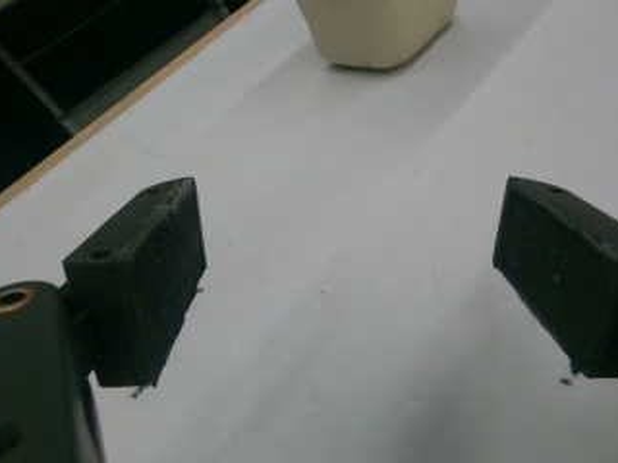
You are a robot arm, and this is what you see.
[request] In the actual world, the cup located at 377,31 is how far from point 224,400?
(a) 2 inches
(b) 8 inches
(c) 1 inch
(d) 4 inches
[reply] (b) 8 inches
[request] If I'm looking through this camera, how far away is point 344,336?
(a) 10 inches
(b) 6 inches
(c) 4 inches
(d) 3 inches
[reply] (b) 6 inches
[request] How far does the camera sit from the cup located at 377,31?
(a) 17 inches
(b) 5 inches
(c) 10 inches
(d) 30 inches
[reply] (c) 10 inches
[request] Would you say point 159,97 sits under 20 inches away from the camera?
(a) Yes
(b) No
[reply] (a) Yes
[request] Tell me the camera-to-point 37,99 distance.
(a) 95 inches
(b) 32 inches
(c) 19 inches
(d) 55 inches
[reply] (d) 55 inches
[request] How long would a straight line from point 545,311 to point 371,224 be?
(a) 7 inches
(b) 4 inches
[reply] (b) 4 inches
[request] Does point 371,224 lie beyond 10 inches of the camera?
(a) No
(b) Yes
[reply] (a) No
